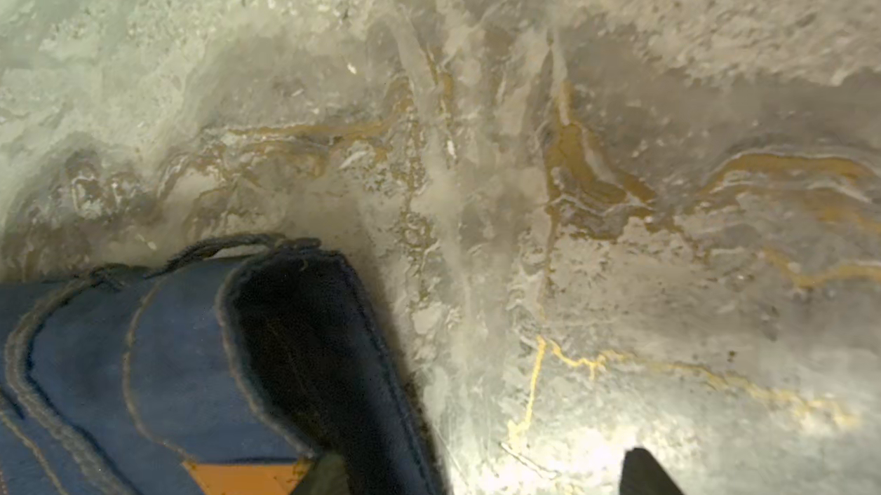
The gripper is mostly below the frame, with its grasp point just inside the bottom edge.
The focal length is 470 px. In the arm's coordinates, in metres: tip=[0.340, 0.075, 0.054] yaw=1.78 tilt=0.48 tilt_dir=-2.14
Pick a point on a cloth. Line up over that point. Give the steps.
Cloth: pixel (55, 417)
Where the gripper would land: (525, 380)
Offset right in the image ≈ -0.137 m
Offset up in the image ≈ -0.016 m
Image right, in the arm's axes = (cos(yaw), sin(yaw)) = (cos(1.78), sin(1.78)) = (-0.208, 0.978)
Image up, in the arm's axes = (-sin(yaw), cos(yaw)) = (-0.978, -0.208)
Move = offset right × image right + offset up × image up = -0.137 × (-0.208, 0.978) + (-0.016) × (-0.978, -0.208) = (0.044, -0.131) m
Target = tip + move = (0.340, 0.075) + (0.044, -0.131) = (0.384, -0.056) m
Distance to move = √(0.044² + (-0.131)²) = 0.138 m
Lined up before the move (within 0.02 m)? 0.138 ≥ 0.02, so no
